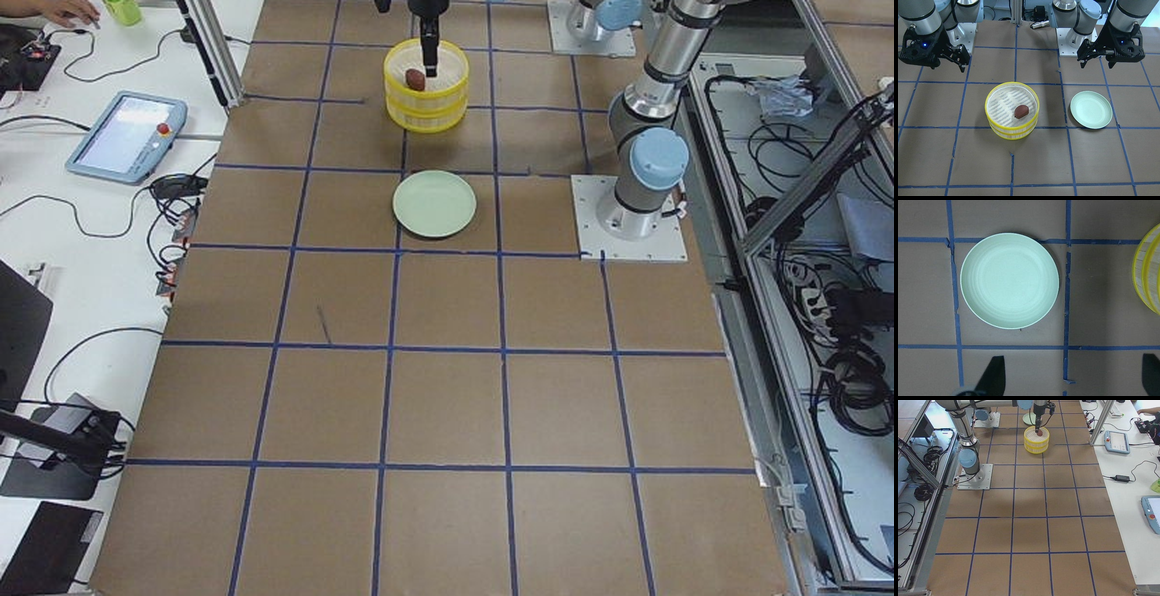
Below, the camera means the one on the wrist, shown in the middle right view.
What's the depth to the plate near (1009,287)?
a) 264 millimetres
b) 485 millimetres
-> b)
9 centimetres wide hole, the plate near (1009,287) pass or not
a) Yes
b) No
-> b)
